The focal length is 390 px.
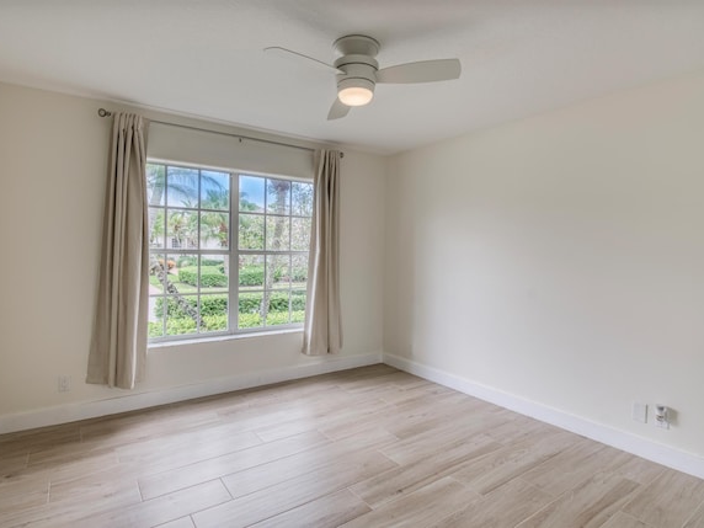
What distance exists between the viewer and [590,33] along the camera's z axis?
6.77ft

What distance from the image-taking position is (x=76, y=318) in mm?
2914

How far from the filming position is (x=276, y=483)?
2233 millimetres

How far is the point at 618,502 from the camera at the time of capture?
219 centimetres

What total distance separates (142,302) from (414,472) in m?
2.36

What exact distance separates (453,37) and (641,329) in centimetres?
223

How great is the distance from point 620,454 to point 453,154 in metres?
2.78

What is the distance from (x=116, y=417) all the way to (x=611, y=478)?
136 inches

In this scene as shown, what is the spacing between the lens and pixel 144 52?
2.26 metres

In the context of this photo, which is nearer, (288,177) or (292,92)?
(292,92)

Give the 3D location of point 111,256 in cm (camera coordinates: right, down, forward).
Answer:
(-184, -6, 291)

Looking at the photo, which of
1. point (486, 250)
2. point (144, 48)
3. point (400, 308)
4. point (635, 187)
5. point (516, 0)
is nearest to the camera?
point (516, 0)

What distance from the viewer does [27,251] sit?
8.94 feet

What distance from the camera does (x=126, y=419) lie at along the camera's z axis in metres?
2.98

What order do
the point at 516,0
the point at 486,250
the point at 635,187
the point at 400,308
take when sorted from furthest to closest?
the point at 400,308 > the point at 486,250 > the point at 635,187 > the point at 516,0

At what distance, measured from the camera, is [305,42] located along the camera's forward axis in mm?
2146

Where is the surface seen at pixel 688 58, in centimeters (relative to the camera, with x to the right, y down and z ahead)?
(193, -118, 233)

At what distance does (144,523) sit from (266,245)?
8.40 feet

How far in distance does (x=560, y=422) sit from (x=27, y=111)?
4567 millimetres

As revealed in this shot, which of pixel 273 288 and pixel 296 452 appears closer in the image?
pixel 296 452

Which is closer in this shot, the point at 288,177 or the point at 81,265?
the point at 81,265

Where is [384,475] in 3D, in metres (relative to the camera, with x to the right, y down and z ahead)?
(0.19, 1.27, 2.35)

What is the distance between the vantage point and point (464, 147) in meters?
3.81
